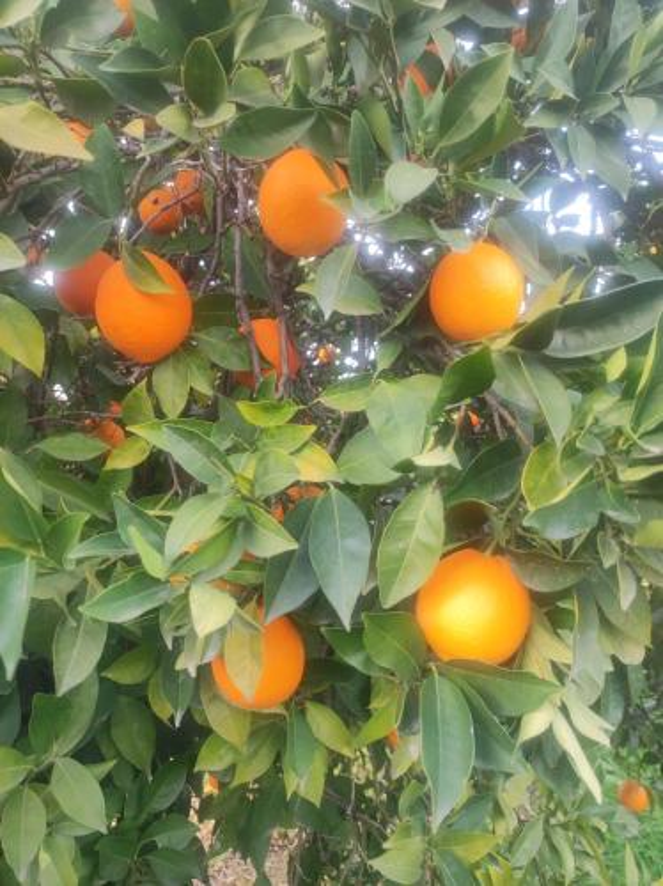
grip width for the orange fruit at [474, 608]: 3.0 in
the green leaf at [445, 743] max extent: 3.7 in
the green leaf at [445, 743] est. width: 1.3 in
the green leaf at [445, 743] camera depth: 34.4 in
